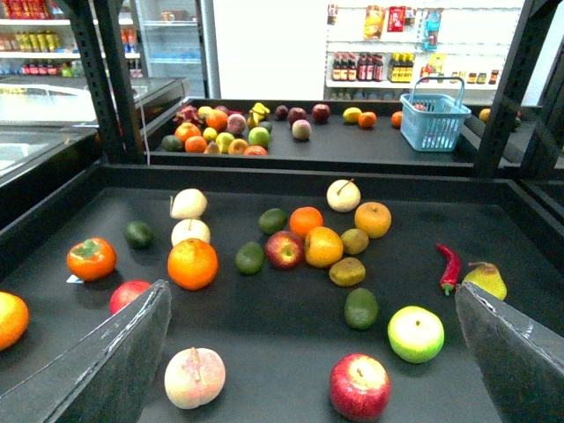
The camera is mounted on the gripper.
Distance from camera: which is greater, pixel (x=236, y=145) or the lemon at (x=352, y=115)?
lemon at (x=352, y=115)

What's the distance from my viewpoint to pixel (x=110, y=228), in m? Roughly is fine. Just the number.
0.89

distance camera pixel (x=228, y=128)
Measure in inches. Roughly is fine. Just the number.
59

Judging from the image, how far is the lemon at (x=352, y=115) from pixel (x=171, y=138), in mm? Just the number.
839

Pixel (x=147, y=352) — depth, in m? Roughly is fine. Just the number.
0.09

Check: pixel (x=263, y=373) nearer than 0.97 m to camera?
yes

